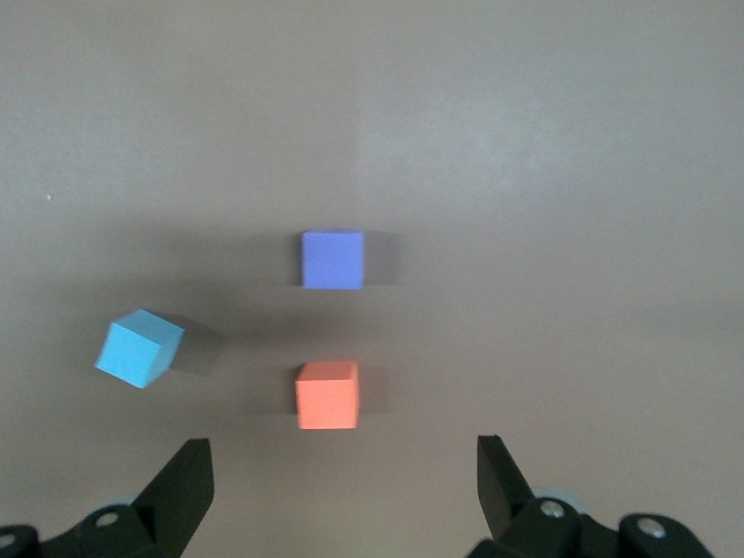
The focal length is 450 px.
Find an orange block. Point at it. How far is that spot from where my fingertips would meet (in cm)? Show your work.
Where the fingertips would meet: at (345, 444), depth ≈ 16.4 cm
Orange block: at (327, 386), depth ≈ 51.1 cm
Ahead = object depth − fingertip depth = 51.1 − 16.4 = 34.7 cm
Right of the fingertips ≈ -4.3 cm
Down from the fingertips ≈ 6.0 cm
Total distance = √(ahead² + right² + down²) = √(34.7² + (-4.3)² + 6.0²) = 35.5 cm
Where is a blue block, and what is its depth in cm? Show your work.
Location: (141, 345)
Edges: (124, 379), (154, 315)
Size in pixels = √((154 − 124)² + (379 − 315)²) = 71 px
True size ≈ 8.1 cm
Distance from the camera = focal length × true size / size in pixels = 450 × 8.1 / 71 = 51.3 cm
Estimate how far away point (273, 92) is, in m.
0.50
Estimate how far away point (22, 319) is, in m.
0.56
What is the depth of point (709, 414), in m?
0.56
